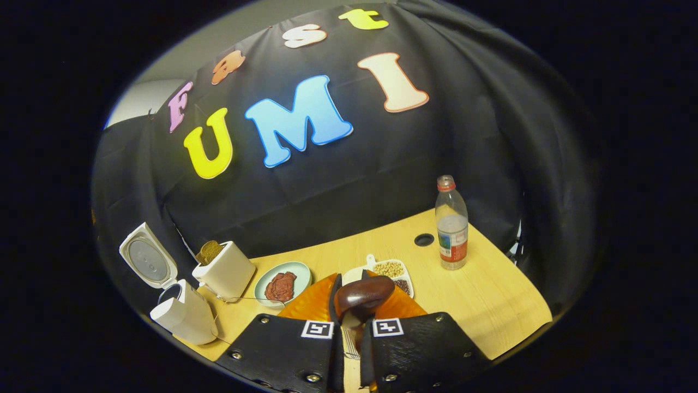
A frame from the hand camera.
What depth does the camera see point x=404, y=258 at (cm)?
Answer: 41.2 centimetres.
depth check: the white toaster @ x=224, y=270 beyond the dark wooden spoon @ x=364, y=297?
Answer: Yes.
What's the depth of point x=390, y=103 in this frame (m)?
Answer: 0.502 metres.
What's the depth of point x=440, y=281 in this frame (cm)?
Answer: 29.9 centimetres.
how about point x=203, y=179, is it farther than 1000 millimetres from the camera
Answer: No.
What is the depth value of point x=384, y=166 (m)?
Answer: 0.575 metres.
